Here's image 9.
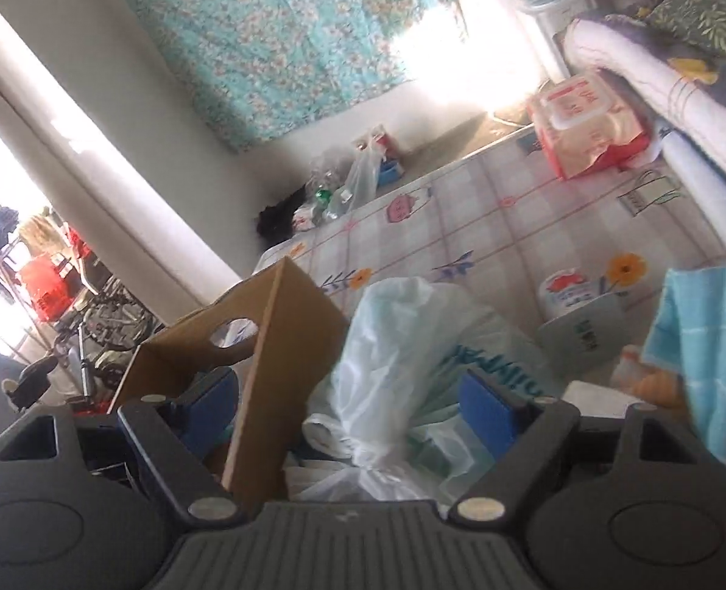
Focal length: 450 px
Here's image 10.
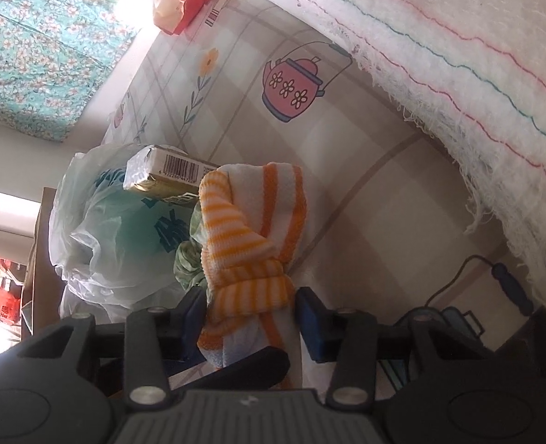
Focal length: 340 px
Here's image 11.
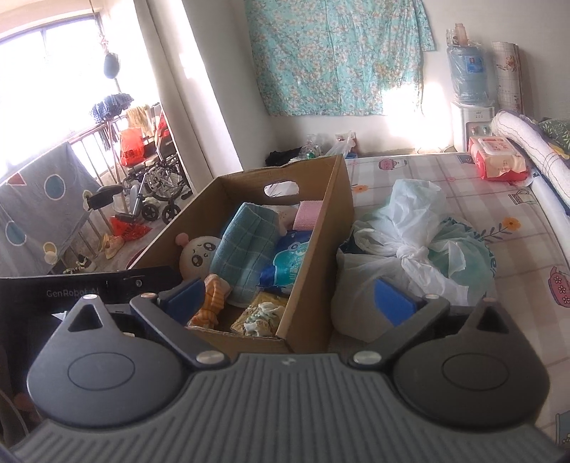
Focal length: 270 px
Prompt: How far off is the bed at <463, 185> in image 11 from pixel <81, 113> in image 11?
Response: 304.0 cm

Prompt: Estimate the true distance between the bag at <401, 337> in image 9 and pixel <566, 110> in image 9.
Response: 38.0 cm

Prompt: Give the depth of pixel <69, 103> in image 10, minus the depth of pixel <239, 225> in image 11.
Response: 131.4 cm

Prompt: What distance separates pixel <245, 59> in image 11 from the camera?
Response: 186.5 cm

